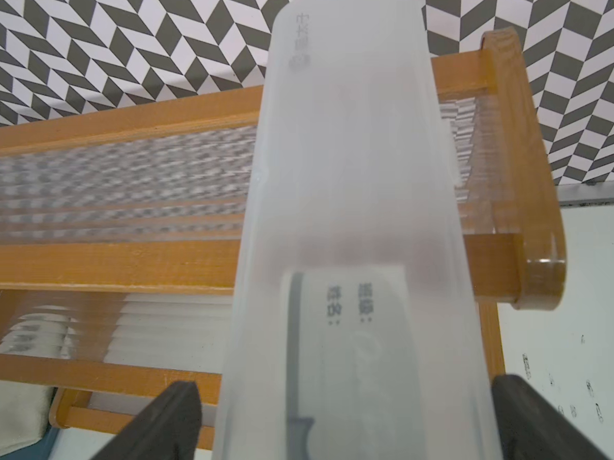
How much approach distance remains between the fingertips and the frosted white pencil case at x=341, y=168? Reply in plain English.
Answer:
For the fingertips to be even with the frosted white pencil case at x=341, y=168, the arm must advance 1.9in.
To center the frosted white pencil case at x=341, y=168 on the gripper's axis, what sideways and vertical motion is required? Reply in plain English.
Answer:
The sideways and vertical offset from the gripper's axis to the frosted white pencil case at x=341, y=168 is 0.1in right and 1.6in up.
